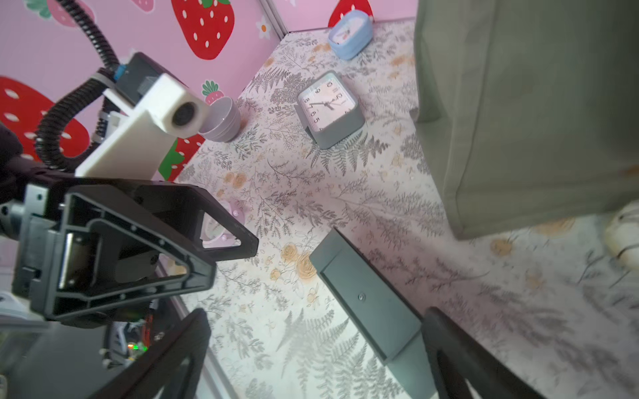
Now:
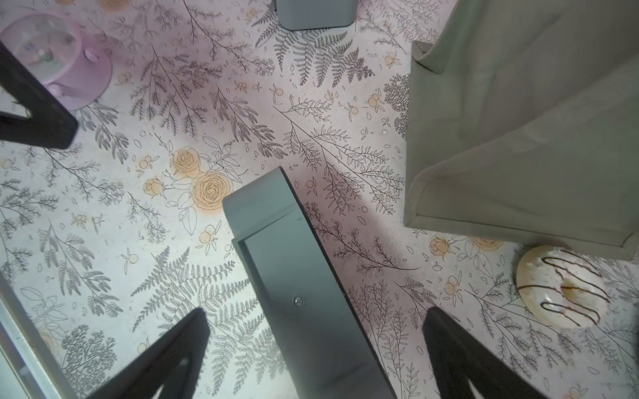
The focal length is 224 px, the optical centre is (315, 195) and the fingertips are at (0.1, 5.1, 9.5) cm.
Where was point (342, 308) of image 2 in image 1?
[388, 292]
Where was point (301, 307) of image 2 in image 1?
[363, 300]
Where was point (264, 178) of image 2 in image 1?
[327, 236]
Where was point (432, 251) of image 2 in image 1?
[496, 253]
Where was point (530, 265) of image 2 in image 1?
[609, 231]
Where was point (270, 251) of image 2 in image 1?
[337, 273]
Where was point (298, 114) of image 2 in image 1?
[347, 194]
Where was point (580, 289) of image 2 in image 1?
out of view
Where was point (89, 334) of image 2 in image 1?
[258, 385]
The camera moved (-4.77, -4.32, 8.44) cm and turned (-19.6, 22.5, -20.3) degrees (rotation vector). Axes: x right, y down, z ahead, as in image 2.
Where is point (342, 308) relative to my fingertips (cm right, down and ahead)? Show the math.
In image 1: (388, 292)
Lens distortion: small
Corrected for the turn = (388, 292) rotated by (19.6, -22.5, 20.3) degrees = (275, 211)
Shift in y = 211 - 308 = -97 px
Pixels from centre = 211 - 195 = 16 px
Depth = (focal length * move down - pixels from centre * move ahead) / shift = (224 * (-4.32) - 16 * 8.44) / (-97) = (-967.68 - 135.04) / (-97) = -1102.72 / (-97) = 11.4 cm
Right of the camera ~ 1.4 cm
Down from the camera ~ 5.3 cm
Offset = (right, down, depth) - fingertips = (1.4, 5.3, 11.4) - (0.1, 5.1, 9.5) = (1.3, 0.2, 1.9) cm
Between the fingers? no
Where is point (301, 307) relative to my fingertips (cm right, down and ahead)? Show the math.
In image 1: (363, 300)
Lens distortion: small
Corrected for the turn = (363, 300) rotated by (19.6, -22.5, 20.3) degrees = (251, 212)
Shift in y = 212 - 307 = -95 px
Pixels from centre = 212 - 195 = 17 px
Depth = (focal length * move down - pixels from centre * move ahead) / shift = (224 * (-4.32) - 17 * 8.44) / (-95) = (-967.68 - 143.48) / (-95) = -1111.16 / (-95) = 11.7 cm
Right of the camera ~ -0.8 cm
Down from the camera ~ 5.4 cm
Offset = (right, down, depth) - fingertips = (-0.8, 5.4, 11.7) - (0.1, 5.1, 9.5) = (-0.9, 0.3, 2.2) cm
Between the fingers? no
